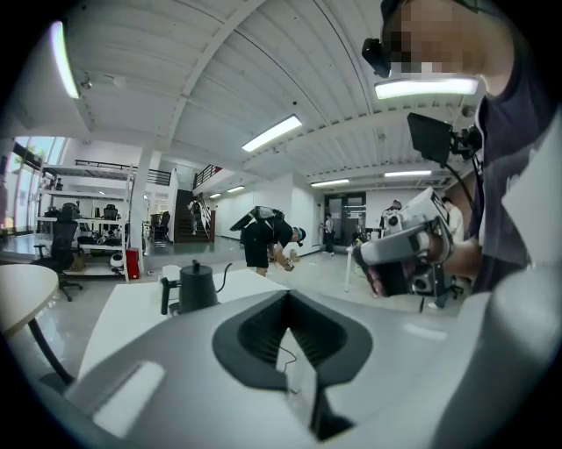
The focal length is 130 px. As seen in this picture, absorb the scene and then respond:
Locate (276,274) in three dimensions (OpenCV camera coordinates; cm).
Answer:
(-16.9, 112.1, 282.7)

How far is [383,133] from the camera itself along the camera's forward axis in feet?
5.886

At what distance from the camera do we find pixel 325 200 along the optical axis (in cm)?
536.7

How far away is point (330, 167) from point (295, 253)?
2.754 metres

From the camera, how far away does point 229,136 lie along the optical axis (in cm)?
227.9

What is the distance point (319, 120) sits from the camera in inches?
71.31

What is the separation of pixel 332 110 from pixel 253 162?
7.396 ft

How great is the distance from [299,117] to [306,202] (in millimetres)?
2958

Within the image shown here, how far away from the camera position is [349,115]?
5.214 ft

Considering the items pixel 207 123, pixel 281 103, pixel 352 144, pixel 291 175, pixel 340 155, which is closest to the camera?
pixel 281 103

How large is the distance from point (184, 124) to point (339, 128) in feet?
8.992

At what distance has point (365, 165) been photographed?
3116 millimetres

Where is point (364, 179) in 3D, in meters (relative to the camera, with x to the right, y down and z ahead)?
(2.664, -1.469, 3.834)

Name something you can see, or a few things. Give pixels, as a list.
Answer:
- kettle [194,288]

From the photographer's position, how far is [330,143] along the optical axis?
2417 millimetres

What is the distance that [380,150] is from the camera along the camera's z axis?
2.315 m

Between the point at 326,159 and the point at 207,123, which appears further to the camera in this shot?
the point at 326,159

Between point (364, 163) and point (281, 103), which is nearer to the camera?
point (281, 103)
